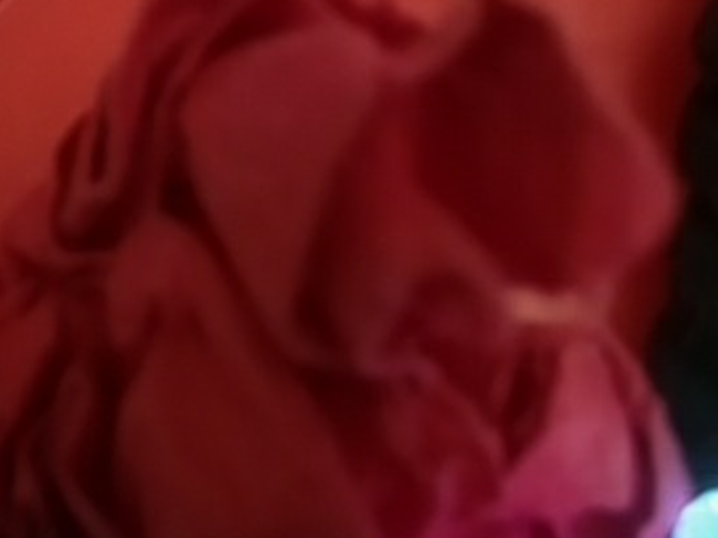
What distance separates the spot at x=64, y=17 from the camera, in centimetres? Approximately 8.1 cm.
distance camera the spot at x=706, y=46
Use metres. Approximately 0.076 m.
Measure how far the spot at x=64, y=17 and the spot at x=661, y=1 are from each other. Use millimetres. Approximately 57 mm.
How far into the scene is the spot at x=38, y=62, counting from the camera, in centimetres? Approximately 8.0 cm.
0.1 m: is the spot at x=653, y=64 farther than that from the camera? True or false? False.
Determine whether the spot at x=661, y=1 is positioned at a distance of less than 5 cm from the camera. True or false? False.
